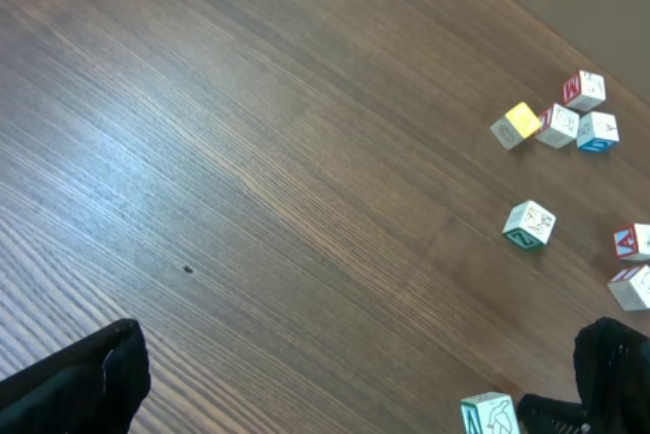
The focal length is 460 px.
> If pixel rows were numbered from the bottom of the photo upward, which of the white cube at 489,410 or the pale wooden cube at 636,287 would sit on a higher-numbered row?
the pale wooden cube
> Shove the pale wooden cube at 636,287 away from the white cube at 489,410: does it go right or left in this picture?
right
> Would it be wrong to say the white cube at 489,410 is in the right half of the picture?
no
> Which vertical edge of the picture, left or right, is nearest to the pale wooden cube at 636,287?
right
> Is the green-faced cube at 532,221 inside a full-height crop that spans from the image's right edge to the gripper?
yes
